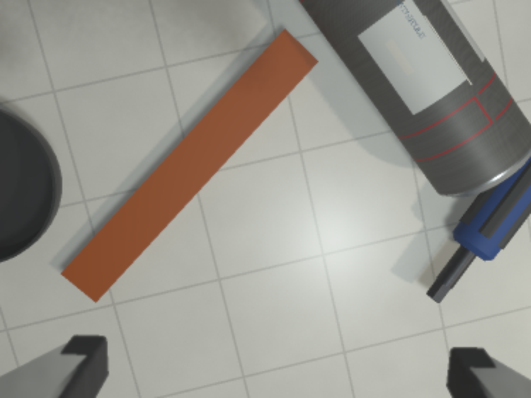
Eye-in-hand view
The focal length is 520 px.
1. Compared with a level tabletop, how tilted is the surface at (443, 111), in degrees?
20°.
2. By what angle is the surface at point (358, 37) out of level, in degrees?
46°.
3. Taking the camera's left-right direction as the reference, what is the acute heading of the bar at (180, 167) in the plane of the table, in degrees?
47°.
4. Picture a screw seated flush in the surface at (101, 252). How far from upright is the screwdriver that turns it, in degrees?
0°.
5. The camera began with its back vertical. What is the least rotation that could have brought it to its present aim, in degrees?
79°.
